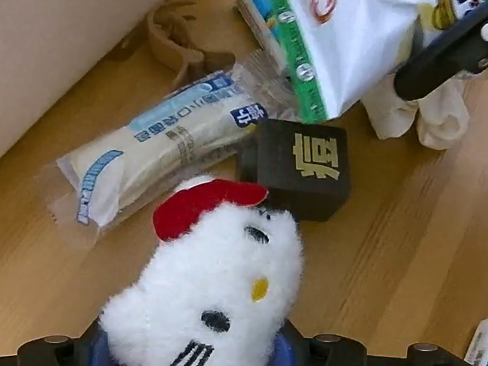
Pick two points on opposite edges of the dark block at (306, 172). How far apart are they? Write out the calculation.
Real size ≈ 4.7 cm
Edge pixels: (238, 164), (349, 177)
Apparent size = √((349 - 238)² + (177 - 164)²) = 112 px
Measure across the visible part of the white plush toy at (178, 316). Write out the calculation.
Real size ≈ 4.7 cm
Edge pixels: (122, 292), (269, 355)
Apparent size = √((269 - 122)² + (355 - 292)²) = 160 px
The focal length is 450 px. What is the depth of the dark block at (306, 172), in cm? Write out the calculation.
Depth = focal length × real size / apparent size = 450 × 4.7 / 112 = 18.9 cm
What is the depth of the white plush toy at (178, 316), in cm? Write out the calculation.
Depth = focal length × real size / apparent size = 450 × 4.7 / 160 = 13.2 cm
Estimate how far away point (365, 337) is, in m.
0.183
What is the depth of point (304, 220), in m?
0.201
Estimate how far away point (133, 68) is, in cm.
22.9
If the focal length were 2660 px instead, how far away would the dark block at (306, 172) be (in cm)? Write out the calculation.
Depth = focal length × real size / apparent size = 2660 × 4.7 / 112 = 111.6 cm
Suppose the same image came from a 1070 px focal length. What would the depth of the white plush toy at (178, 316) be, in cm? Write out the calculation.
Depth = focal length × real size / apparent size = 1070 × 4.7 / 160 = 31.4 cm
